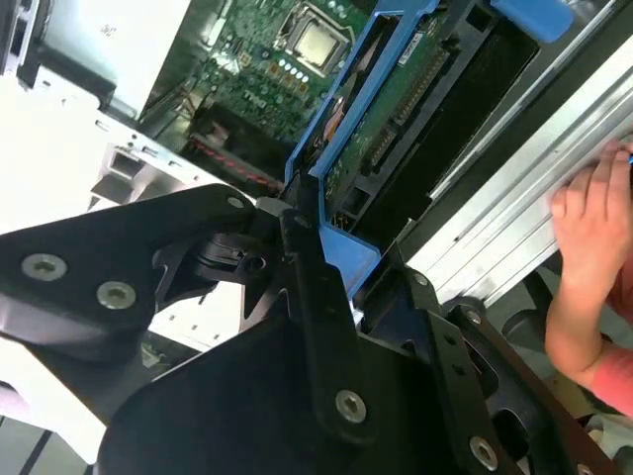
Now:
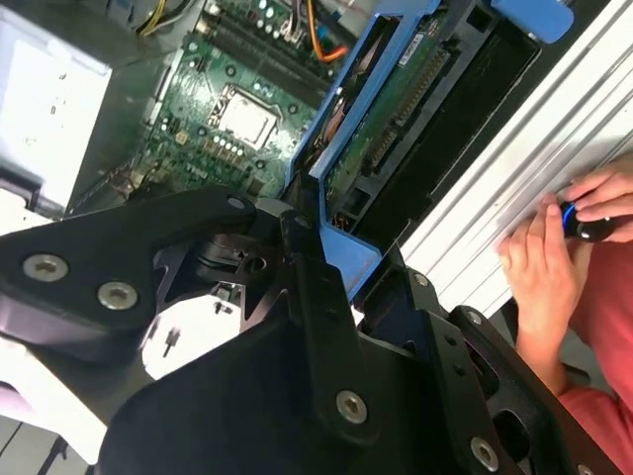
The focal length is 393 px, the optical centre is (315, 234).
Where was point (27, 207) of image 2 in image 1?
[100, 109]
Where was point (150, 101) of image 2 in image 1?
[212, 17]
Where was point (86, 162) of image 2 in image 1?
[166, 62]
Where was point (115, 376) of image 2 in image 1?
on the gripper
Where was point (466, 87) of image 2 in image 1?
moved
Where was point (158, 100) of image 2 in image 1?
[221, 16]
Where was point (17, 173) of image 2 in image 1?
[91, 70]
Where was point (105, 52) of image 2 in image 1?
out of view
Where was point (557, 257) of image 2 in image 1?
[618, 205]
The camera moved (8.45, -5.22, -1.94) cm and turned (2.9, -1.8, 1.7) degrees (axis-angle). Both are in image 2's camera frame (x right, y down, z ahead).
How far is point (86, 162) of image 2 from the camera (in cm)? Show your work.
Match in image 1: (166, 62)
Lens distortion: small
With the camera's turn undone = (166, 62) rotated by (-2.9, 1.8, -1.7) degrees = (178, 91)
Shift in x = 178 - 86 = 92 px
Pixels from centre = 178 - 315 = -137 px
Depth = (focal length * move right - pixels from centre * move ahead) / shift = (393 * 8.45 - (-137) * (-1.94)) / 92 = (3320.85 - 265.78) / 92 = 3055.07 / 92 = 33.2 cm
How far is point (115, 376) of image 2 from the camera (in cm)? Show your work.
Match in image 1: it moves with the camera, so can't triangulate
Depth: about 6.8 cm
